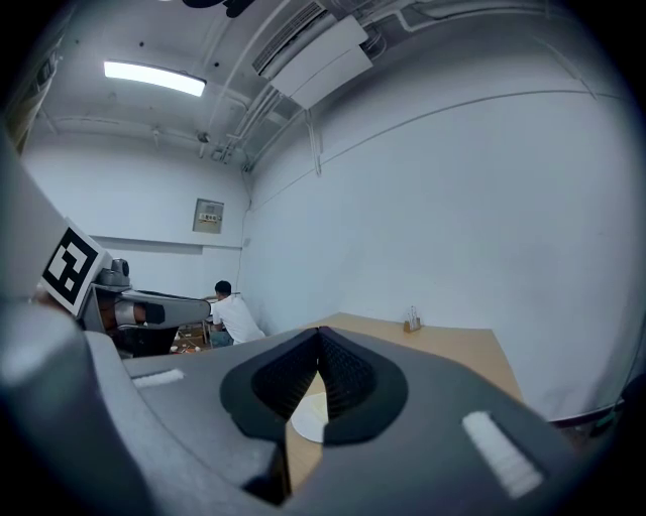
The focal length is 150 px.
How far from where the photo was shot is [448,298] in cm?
63.3

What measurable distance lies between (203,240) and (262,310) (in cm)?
136.1

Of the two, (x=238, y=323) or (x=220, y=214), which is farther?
(x=220, y=214)

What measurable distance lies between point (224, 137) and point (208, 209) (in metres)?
1.099

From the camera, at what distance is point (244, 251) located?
2341 mm

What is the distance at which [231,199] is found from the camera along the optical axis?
221.1 centimetres

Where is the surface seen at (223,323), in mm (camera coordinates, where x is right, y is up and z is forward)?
(-995, -680, 1306)

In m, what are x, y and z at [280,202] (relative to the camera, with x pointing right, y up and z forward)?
(-0.510, 0.643, 1.740)

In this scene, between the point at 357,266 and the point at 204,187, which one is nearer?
the point at 357,266

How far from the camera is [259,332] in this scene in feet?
4.629

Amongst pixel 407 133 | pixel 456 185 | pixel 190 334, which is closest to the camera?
pixel 456 185

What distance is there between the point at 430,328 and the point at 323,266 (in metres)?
0.846

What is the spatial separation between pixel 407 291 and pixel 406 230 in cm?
35.1

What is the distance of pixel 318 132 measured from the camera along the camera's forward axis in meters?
1.390

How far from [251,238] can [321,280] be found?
1.570m

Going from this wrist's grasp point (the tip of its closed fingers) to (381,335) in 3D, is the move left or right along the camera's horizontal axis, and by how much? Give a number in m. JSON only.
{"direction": "right", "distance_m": 0.295}

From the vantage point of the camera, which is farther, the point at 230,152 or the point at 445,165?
the point at 230,152

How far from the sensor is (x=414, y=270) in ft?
2.520

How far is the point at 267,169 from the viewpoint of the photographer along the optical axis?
2.050 m

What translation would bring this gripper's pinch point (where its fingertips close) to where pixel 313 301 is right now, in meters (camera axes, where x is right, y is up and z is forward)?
(-0.073, -0.348, 1.178)

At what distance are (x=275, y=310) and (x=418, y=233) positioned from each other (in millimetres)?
1629

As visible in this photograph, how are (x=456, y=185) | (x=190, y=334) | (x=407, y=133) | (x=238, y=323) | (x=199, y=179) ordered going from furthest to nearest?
(x=199, y=179) > (x=190, y=334) > (x=238, y=323) > (x=407, y=133) > (x=456, y=185)

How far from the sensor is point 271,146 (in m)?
1.935

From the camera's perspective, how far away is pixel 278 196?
70.19 inches

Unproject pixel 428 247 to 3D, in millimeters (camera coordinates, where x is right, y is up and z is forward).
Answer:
(565, 43, 720)

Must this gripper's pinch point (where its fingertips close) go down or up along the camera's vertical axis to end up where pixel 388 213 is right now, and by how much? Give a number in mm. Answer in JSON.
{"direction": "up", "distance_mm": 315}

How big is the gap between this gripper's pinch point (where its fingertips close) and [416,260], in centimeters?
83.9
